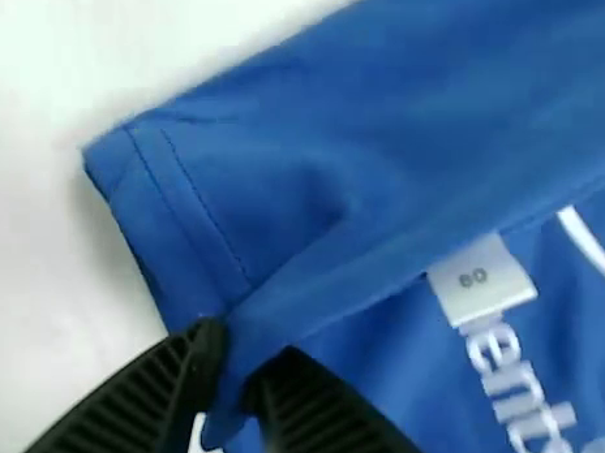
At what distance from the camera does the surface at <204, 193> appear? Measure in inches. About 6.1in.
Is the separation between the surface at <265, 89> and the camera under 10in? Yes.
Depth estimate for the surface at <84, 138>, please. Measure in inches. About 6.5in.
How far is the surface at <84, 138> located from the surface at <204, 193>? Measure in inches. About 1.6in.
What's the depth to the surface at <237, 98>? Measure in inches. About 6.3in.
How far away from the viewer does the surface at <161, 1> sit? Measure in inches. About 6.3in.
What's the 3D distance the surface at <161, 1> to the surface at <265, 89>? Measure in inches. About 1.4in.
